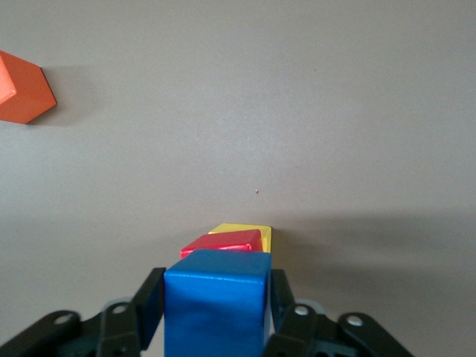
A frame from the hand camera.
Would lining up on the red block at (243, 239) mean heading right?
yes
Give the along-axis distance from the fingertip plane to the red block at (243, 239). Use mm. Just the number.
25
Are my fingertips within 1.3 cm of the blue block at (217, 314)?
no
